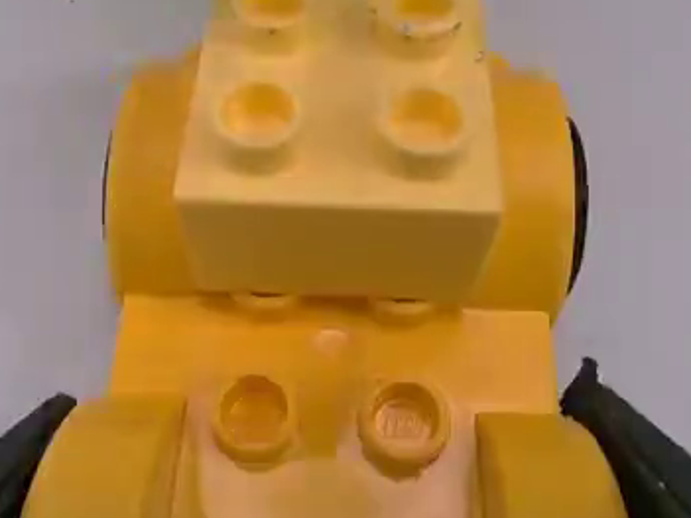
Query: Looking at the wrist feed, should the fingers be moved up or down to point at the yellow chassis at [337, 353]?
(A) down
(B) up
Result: (B) up
